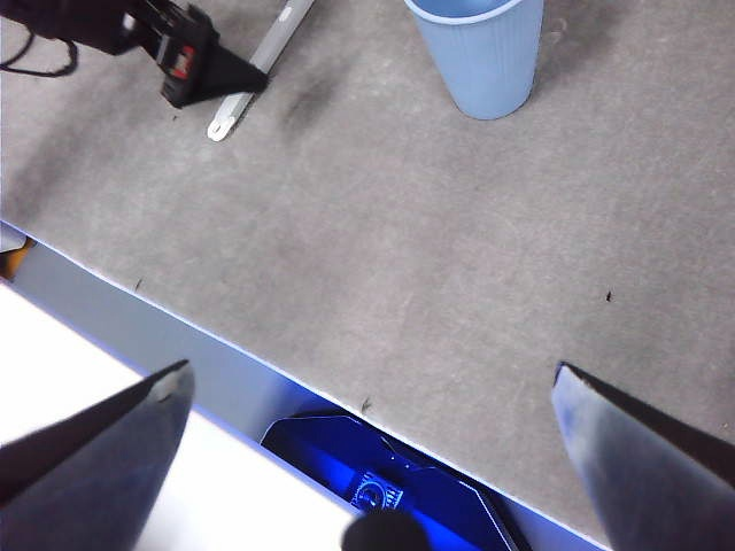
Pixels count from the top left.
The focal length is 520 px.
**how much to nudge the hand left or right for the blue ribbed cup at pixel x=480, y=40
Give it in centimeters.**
My estimate is 6 centimeters to the right.

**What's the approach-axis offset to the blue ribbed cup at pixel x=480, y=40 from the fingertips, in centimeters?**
Around 19 centimeters to go.

